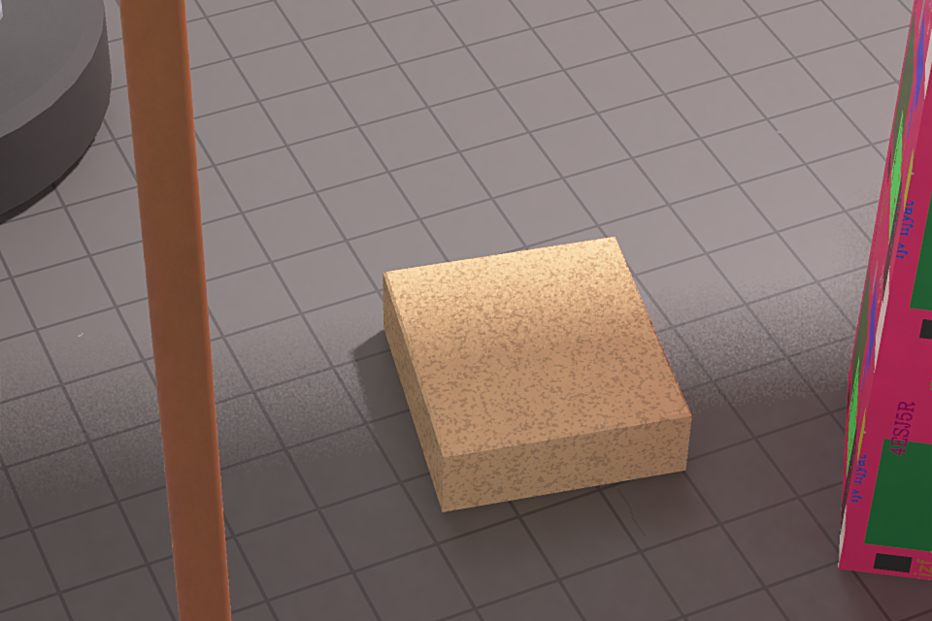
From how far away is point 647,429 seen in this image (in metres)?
0.642

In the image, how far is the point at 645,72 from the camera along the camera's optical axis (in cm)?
78.0

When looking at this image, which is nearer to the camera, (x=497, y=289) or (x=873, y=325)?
(x=873, y=325)

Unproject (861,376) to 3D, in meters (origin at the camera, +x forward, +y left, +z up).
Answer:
(0.627, -0.100, -0.017)

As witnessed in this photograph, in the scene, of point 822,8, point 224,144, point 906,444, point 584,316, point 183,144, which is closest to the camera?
point 183,144

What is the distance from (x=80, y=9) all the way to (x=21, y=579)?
0.639 ft

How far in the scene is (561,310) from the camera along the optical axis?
26.33 inches

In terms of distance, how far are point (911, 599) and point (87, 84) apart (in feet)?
0.930

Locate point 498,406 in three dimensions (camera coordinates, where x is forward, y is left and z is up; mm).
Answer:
(642, -8, -25)

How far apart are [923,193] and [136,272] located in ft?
0.837

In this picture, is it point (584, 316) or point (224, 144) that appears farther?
point (224, 144)

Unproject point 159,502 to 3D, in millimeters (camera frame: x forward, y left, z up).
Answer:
(646, 79, -50)

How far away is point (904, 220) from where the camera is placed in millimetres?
551

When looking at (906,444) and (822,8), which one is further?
(822,8)

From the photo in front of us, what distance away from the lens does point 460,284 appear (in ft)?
2.216

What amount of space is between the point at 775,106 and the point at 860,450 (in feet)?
0.633

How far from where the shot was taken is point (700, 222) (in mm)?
729

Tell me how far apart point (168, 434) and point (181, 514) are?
0.020 meters

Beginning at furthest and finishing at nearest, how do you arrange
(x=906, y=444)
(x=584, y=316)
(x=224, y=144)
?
(x=224, y=144), (x=584, y=316), (x=906, y=444)

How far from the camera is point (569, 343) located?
660 mm

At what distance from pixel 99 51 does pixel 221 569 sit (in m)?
0.322

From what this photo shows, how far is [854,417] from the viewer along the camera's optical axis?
2.085 feet

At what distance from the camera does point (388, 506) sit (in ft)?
2.122
